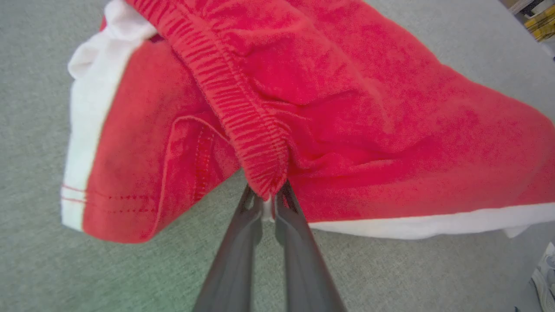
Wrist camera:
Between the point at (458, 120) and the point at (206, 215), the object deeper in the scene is the point at (458, 120).
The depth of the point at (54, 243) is 3 inches.
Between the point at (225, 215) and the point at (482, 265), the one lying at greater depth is the point at (482, 265).
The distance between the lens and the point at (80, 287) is 3 inches.
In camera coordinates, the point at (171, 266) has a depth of 4 inches.
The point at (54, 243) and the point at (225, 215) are 3 inches apart.
